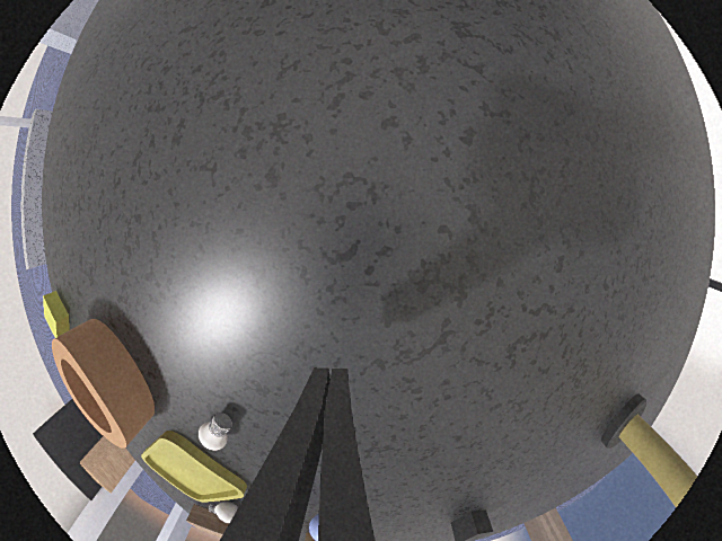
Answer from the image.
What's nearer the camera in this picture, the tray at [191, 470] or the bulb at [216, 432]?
the bulb
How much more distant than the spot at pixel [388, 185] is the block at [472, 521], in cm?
6.3 cm
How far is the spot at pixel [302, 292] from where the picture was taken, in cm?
11.4 cm
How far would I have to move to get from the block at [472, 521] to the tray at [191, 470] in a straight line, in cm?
33.9 cm
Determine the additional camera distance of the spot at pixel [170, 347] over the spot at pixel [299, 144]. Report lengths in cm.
2.5 cm
